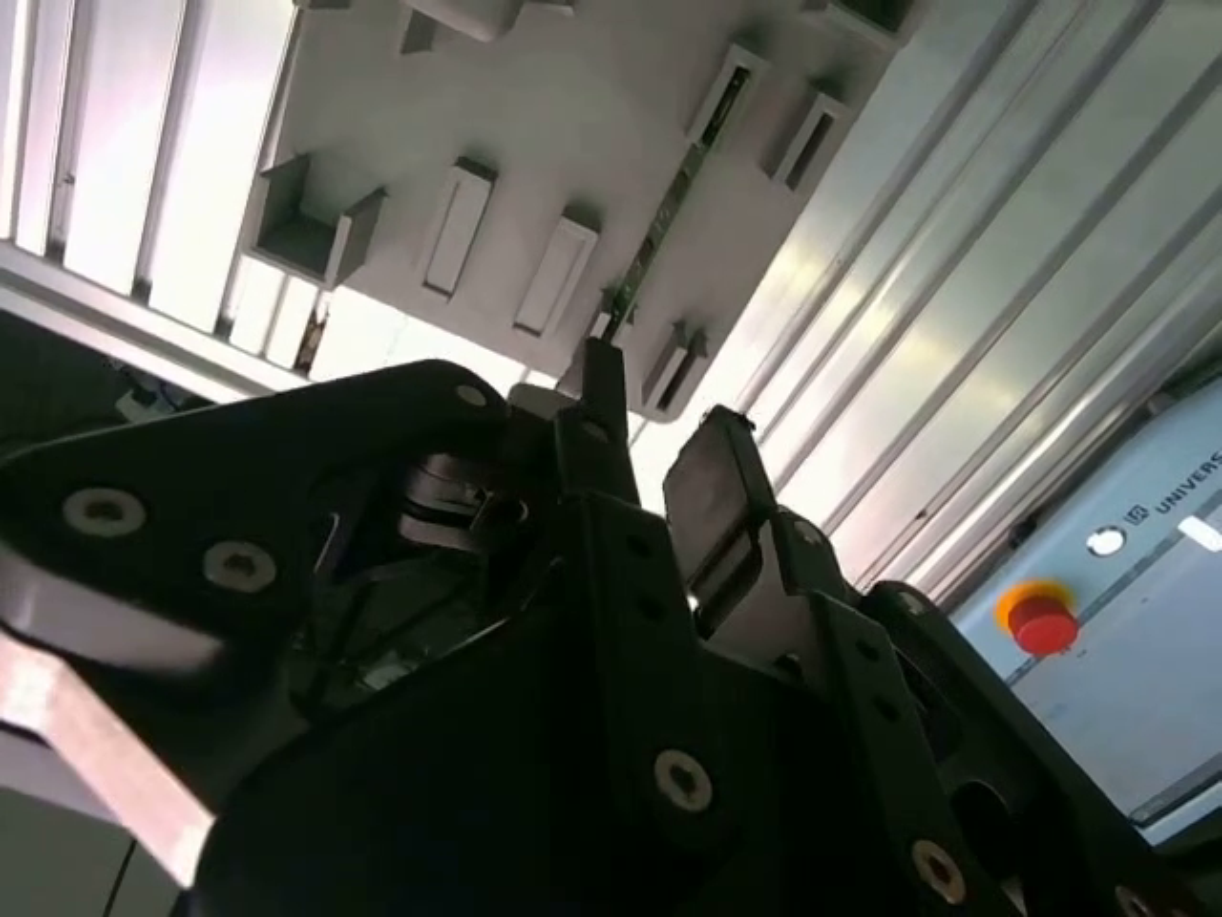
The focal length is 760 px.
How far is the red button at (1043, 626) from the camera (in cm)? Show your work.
Real size ≈ 2.9 cm
Endpoints: (1030, 599), (1057, 653)
Size in pixels = √((1057 − 1030)² + (653 − 599)²) = 60 px
Depth = focal length × real size ÷ size in pixels = 760 × 2.9 ÷ 60 = 36.7 cm
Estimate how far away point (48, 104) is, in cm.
31.1
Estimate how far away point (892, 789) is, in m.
0.074
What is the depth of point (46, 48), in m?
0.300
